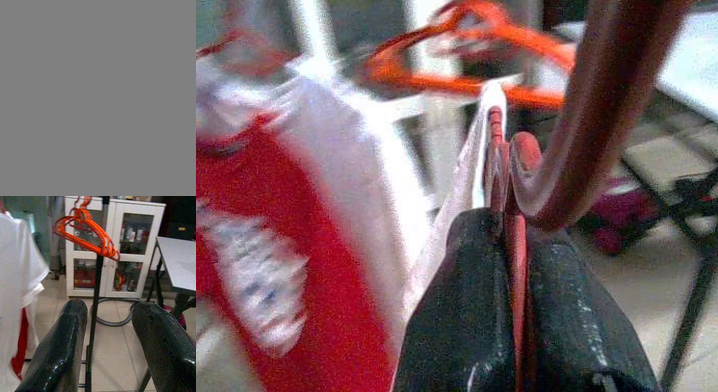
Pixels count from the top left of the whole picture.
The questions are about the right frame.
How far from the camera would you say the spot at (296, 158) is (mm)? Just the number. 436
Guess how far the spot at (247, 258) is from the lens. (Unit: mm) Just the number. 512
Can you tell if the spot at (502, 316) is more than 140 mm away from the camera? No.
